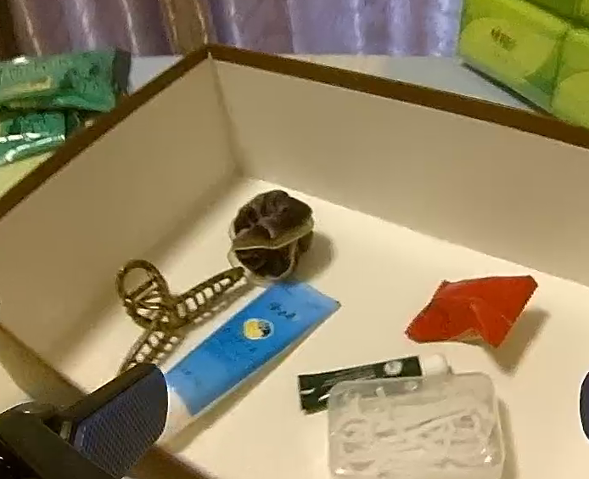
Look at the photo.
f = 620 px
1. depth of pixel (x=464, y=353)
Roughly 34.8 centimetres
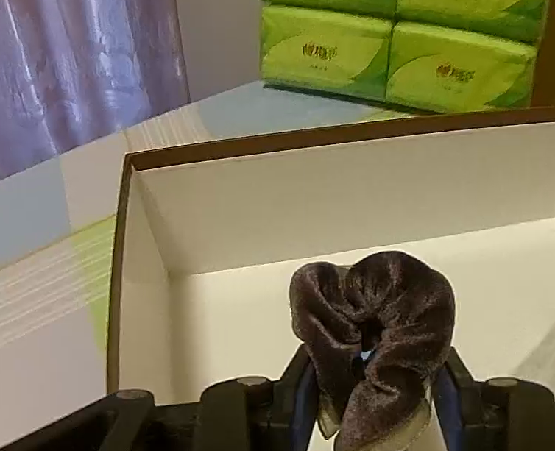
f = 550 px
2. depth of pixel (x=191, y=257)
Roughly 37.8 centimetres
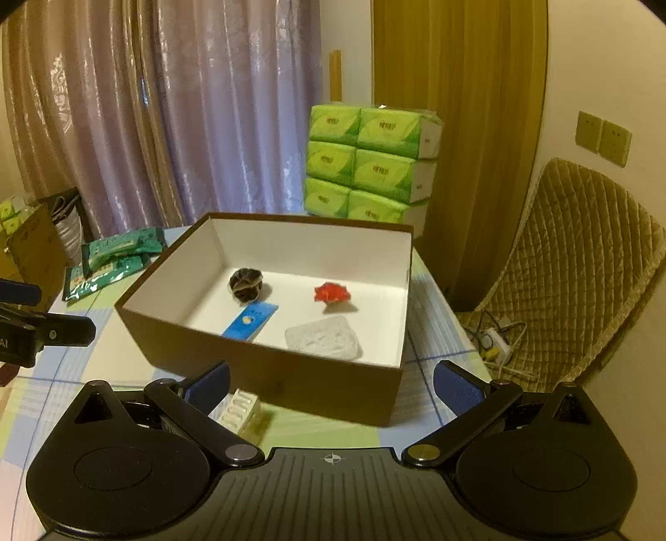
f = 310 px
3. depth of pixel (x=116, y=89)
Roughly 94.4 centimetres
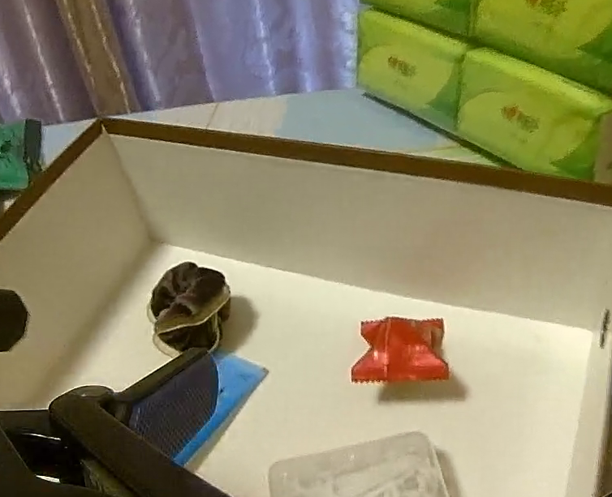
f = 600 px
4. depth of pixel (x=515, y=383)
Roughly 32.6 centimetres
